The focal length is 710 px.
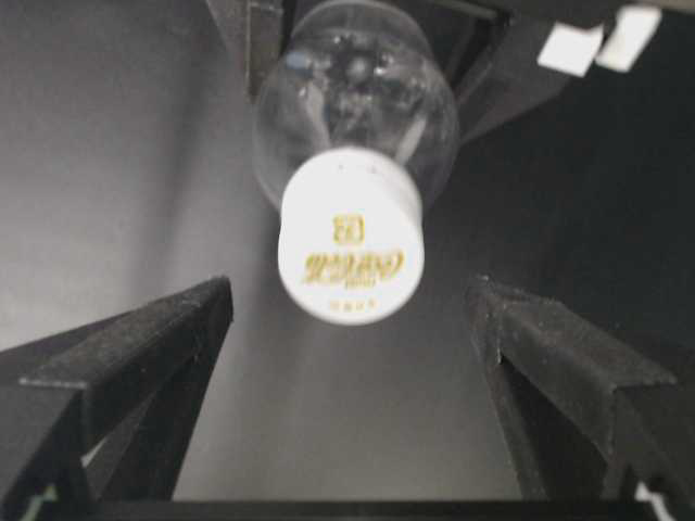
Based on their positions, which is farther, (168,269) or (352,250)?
(168,269)

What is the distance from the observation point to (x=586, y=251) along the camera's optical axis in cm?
35.5

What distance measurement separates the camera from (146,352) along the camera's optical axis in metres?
0.11

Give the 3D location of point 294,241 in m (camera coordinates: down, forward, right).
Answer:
(-0.006, 0.145, -0.010)

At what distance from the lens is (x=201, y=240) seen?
1.179 ft

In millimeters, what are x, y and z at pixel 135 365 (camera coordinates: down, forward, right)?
(14, 103, -30)

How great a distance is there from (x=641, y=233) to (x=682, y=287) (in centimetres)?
4.0

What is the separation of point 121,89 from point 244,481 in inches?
9.55

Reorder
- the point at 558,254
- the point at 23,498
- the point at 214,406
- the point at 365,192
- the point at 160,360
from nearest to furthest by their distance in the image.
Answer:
the point at 23,498 → the point at 160,360 → the point at 365,192 → the point at 558,254 → the point at 214,406

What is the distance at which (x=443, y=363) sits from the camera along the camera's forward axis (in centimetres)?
38.9

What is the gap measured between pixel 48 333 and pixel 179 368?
29.6 cm

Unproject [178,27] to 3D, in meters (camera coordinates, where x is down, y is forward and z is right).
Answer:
(-0.108, 0.312, -0.073)

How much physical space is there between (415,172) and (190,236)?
18.5 centimetres

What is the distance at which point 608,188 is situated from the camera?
0.34 metres

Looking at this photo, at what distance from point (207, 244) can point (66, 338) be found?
0.833 feet

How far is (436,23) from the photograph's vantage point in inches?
12.05

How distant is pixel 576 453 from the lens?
119 mm

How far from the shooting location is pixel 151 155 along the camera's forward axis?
340mm

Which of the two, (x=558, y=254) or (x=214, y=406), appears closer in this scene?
(x=558, y=254)

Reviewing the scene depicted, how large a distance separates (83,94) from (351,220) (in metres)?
0.23

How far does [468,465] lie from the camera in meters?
0.42

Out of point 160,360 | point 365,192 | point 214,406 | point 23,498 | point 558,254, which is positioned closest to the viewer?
point 23,498

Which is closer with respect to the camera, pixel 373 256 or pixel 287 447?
pixel 373 256
